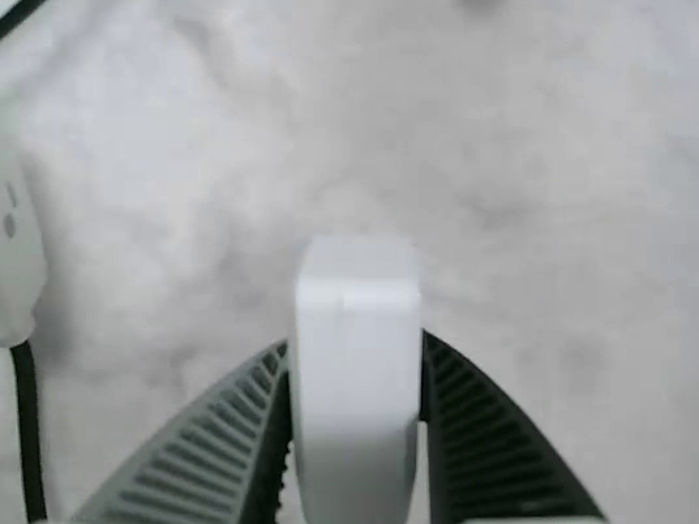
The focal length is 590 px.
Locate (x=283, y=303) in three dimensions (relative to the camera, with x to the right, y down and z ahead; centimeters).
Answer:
(-1.7, 1.1, 15.5)

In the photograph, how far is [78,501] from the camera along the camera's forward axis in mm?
177

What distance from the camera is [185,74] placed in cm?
14.1

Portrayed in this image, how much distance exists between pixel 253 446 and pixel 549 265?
8.8 cm

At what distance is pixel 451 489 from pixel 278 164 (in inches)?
3.45

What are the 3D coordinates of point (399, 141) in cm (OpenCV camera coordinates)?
(1.2, -2.9, 14.1)

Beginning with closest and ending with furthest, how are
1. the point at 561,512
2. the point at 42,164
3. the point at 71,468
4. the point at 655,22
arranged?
the point at 561,512
the point at 655,22
the point at 42,164
the point at 71,468

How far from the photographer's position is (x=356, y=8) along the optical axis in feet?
0.44

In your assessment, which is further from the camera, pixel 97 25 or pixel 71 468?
pixel 71 468

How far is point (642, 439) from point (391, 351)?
0.308 feet

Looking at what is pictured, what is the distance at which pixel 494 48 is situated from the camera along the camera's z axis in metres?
0.13

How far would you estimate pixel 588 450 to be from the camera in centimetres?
15.9

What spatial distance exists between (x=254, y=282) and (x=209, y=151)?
0.04 metres

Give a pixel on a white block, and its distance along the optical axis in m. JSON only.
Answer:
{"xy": [355, 428], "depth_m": 0.107}

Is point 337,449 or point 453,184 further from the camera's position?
point 453,184

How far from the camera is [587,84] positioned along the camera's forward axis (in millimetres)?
134

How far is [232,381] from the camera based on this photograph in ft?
0.36

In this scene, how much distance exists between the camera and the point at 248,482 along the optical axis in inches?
3.42
